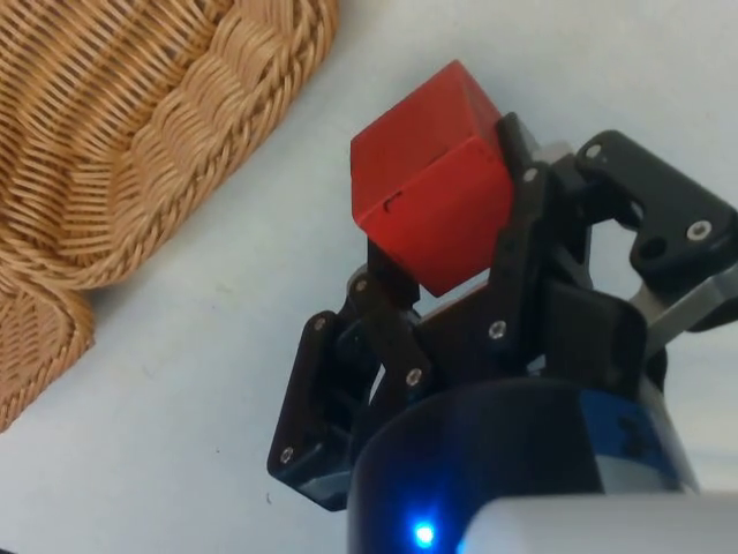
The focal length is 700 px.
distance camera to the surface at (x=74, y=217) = 12.9 inches
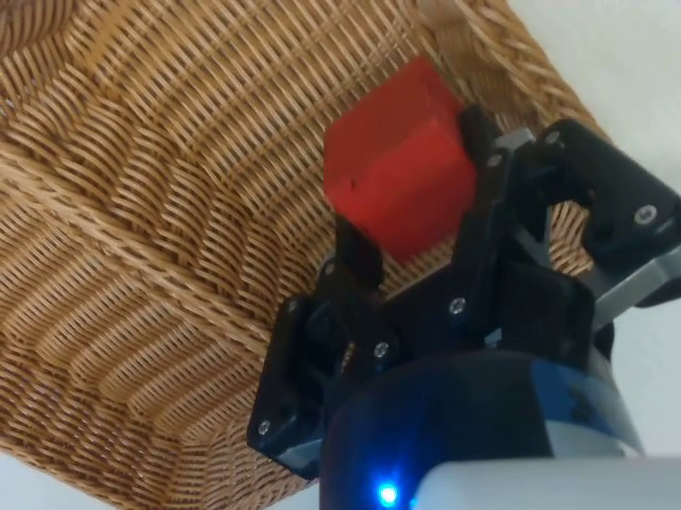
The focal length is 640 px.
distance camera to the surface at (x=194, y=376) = 17.2 inches
